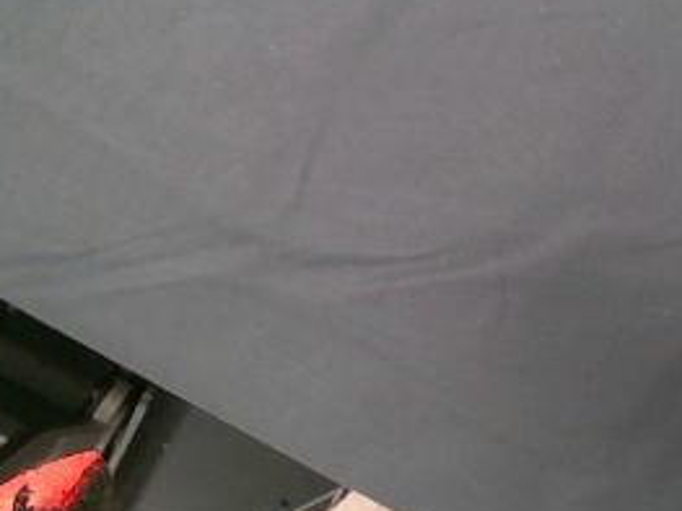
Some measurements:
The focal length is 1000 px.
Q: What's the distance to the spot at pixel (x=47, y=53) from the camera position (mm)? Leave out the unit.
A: 331
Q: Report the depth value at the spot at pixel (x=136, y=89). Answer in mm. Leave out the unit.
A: 331
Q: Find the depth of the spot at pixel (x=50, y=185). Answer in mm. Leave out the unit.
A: 345
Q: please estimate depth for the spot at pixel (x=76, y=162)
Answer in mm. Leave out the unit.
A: 341
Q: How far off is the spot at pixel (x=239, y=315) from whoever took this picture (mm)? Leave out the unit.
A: 350
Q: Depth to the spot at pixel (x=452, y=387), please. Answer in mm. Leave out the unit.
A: 347
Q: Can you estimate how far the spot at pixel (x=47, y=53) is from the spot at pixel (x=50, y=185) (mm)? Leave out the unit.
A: 43
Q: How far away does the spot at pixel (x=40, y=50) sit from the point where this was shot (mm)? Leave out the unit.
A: 331
